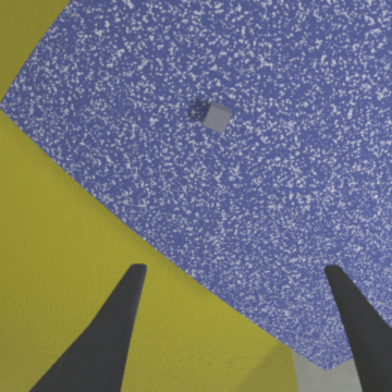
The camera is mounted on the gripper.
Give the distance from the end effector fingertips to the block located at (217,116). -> 0.287m
